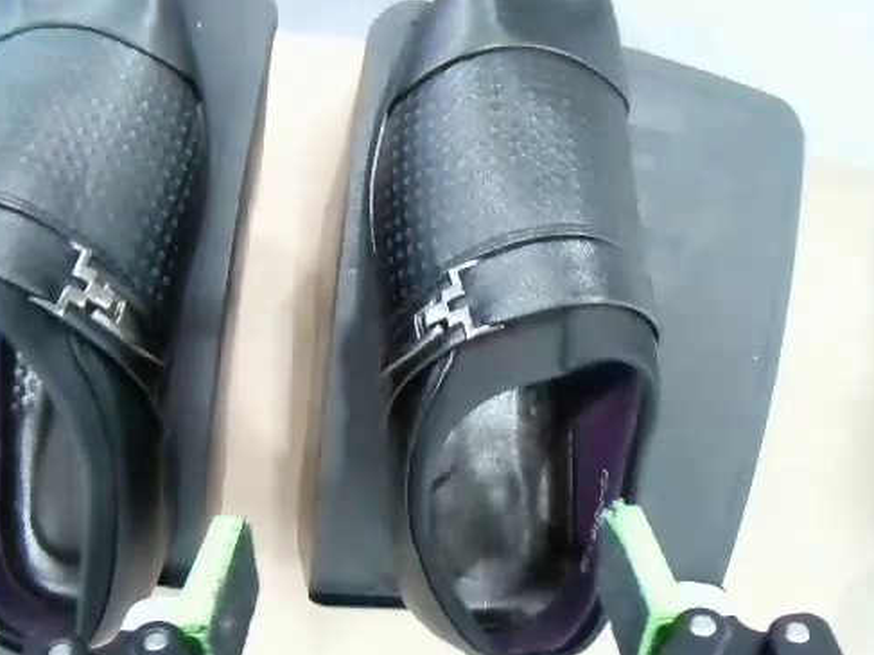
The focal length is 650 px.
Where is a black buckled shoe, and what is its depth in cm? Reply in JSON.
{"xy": [521, 368], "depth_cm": 16.6}
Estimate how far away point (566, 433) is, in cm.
22.5
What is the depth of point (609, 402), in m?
0.200
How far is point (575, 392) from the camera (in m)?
0.220
